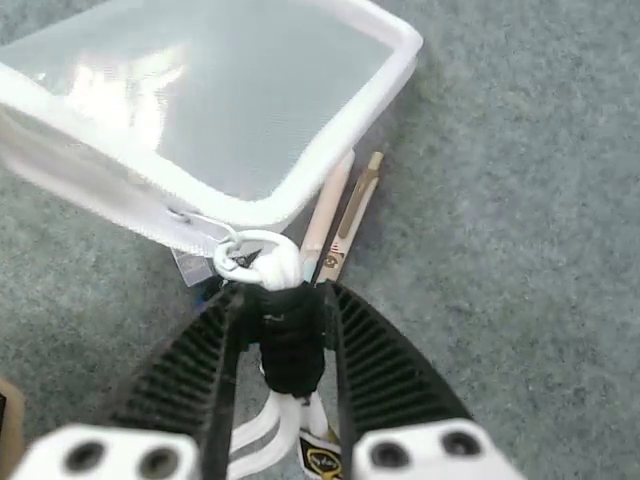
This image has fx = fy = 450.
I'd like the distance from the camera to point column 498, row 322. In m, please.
0.265
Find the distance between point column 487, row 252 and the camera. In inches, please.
10.6
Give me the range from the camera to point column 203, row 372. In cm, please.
9.4
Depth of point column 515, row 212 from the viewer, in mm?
272
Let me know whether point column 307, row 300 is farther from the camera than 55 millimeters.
yes
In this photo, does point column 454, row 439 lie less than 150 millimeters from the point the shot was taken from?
yes
